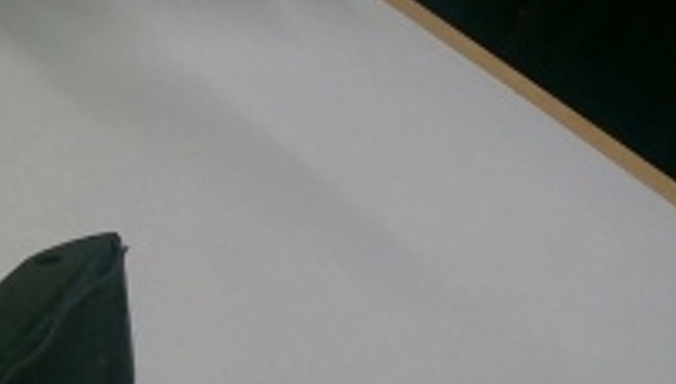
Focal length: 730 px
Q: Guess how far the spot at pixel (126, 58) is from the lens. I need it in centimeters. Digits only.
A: 33.8
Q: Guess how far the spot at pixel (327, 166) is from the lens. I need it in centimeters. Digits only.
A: 32.5
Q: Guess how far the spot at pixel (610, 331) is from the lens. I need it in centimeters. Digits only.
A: 30.1
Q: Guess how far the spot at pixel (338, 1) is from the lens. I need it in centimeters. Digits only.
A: 50.9
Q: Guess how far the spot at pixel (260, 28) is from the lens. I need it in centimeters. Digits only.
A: 42.2
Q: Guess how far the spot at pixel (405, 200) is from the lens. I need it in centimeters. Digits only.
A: 32.6
